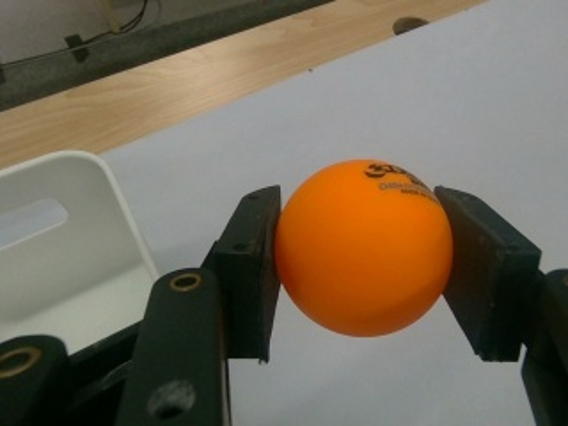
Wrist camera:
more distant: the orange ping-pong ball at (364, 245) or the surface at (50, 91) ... The surface at (50, 91).
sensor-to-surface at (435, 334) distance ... 231 millimeters.
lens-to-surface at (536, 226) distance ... 267 millimeters.
